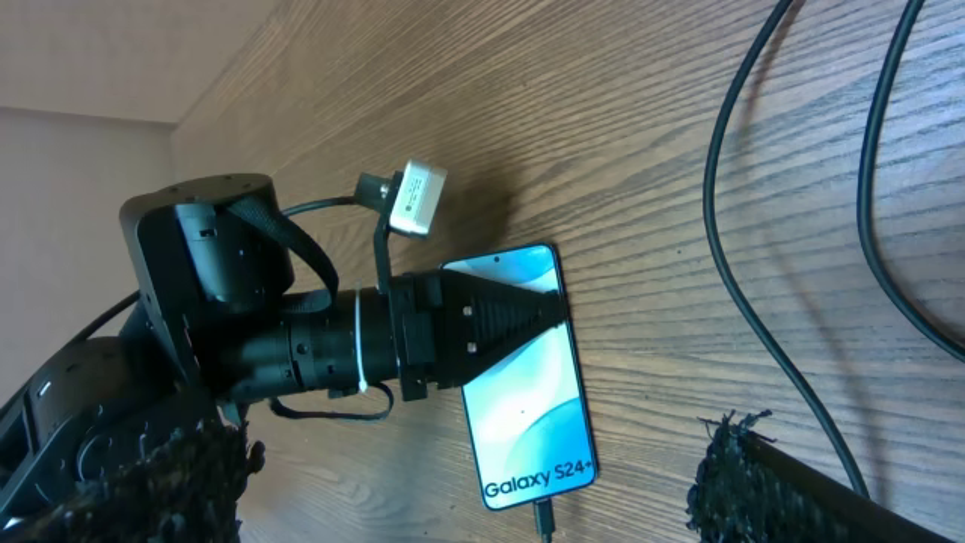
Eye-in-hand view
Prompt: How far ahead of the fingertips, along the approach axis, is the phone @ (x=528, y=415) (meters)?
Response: approx. 0.173 m

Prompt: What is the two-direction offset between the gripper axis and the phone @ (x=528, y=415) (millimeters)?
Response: right: 31 mm and down: 143 mm

